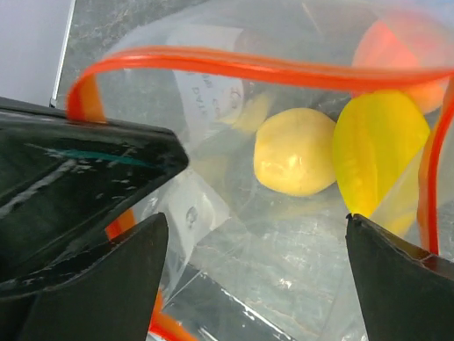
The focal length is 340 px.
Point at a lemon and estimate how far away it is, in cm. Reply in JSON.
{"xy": [293, 139], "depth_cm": 27.5}
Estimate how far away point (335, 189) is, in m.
0.330
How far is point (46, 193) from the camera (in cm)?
10.4
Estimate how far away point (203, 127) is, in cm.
39.7
